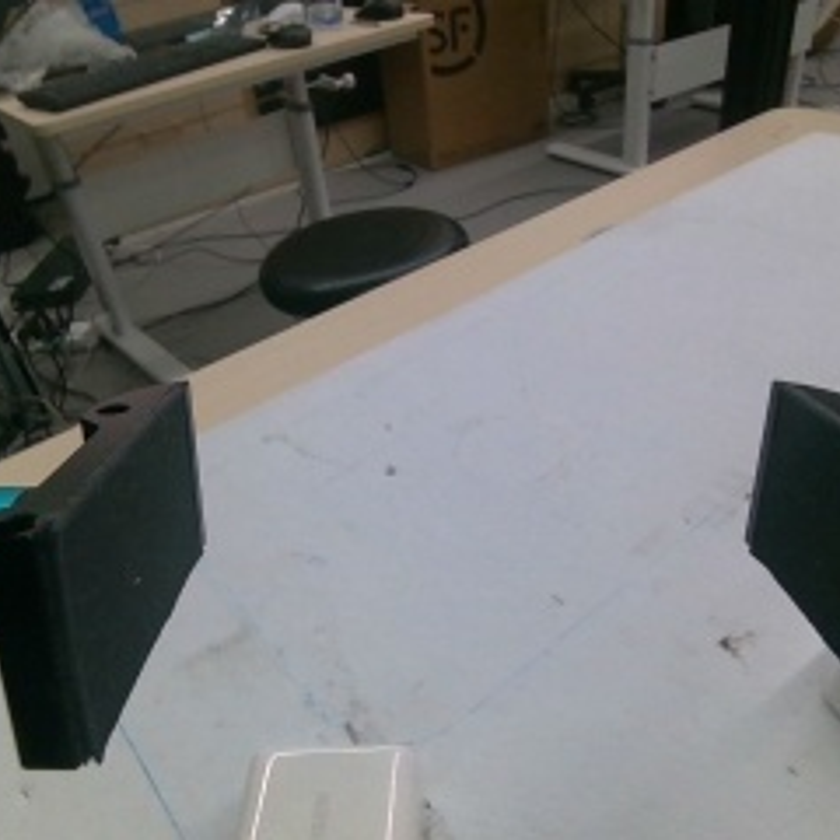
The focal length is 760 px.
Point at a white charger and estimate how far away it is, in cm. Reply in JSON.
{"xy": [330, 796], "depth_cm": 19.9}
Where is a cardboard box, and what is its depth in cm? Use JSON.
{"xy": [467, 78], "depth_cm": 249.4}
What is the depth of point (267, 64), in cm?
131.4
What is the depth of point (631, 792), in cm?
21.8
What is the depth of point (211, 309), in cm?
196.4
